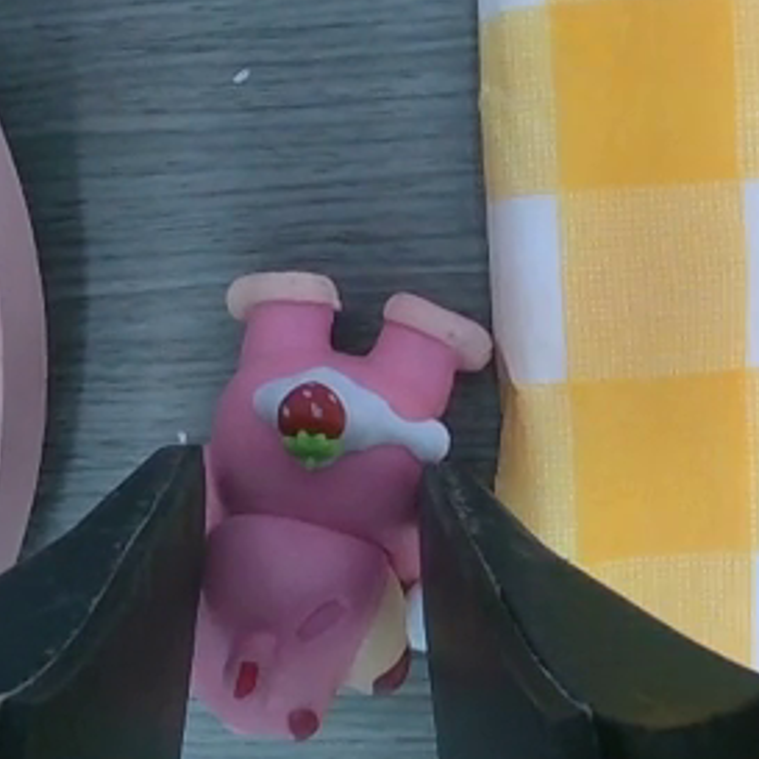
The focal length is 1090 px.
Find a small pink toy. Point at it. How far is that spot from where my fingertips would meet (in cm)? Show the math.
Where the fingertips would meet: pixel (306, 486), depth ≈ 14.9 cm
Small pink toy: pixel (326, 437), depth ≈ 14.4 cm
Ahead = object depth − fingertip depth = 14.4 − 14.9 = -0.5 cm
Right of the fingertips ≈ 0.3 cm
Down from the fingertips ≈ -0.7 cm
Distance = √(ahead² + right² + down²) = √((-0.5)² + 0.3² + (-0.7)²) = 0.9 cm
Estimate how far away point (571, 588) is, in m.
0.096
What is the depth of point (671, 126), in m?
0.151
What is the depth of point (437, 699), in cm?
12.3
